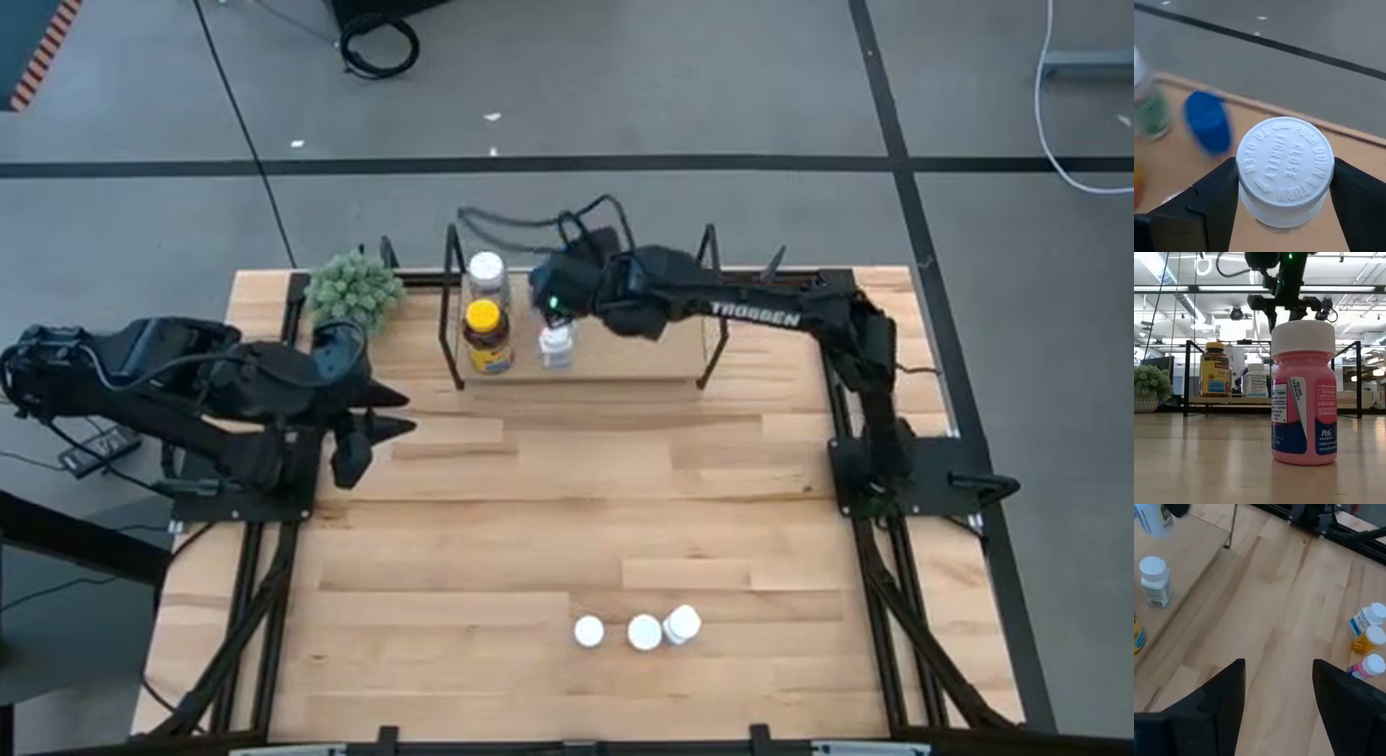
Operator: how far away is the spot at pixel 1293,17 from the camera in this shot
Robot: 69.5 inches
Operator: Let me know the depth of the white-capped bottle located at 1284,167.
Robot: 3.8 inches
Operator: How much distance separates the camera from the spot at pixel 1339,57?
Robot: 64.1 inches
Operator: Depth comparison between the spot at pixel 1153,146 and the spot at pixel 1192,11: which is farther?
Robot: The spot at pixel 1192,11
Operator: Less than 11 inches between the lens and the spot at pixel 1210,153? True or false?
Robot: True
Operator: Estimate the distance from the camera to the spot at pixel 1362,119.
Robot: 55.6 inches
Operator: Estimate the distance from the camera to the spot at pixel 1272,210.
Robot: 3.8 inches
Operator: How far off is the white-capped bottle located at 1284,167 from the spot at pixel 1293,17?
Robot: 74.7 inches
